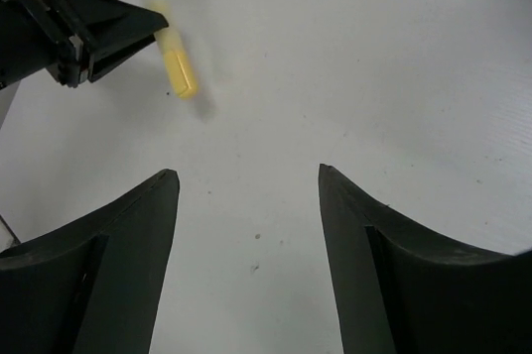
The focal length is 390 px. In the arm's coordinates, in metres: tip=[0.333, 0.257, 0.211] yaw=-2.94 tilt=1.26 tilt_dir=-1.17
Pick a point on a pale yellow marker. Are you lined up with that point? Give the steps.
Pale yellow marker: at (179, 69)
Where the gripper would land, going straight down: (383, 215)
Gap right in the image ≈ -0.148 m
Gap up in the image ≈ 0.132 m
Image right, in the arm's axes = (cos(yaw), sin(yaw)) = (cos(-2.94), sin(-2.94)) = (-0.980, -0.200)
Image up, in the arm's axes = (-sin(yaw), cos(yaw)) = (0.200, -0.980)
Move = gap right × image right + gap up × image up = -0.148 × (-0.980, -0.200) + 0.132 × (0.200, -0.980) = (0.171, -0.100) m
Target = tip + move = (0.333, 0.257) + (0.171, -0.100) = (0.504, 0.157) m
Distance to move = √(0.171² + (-0.100)²) = 0.198 m
Lined up (within 0.02 m)? 0.198 ≥ 0.02, so no
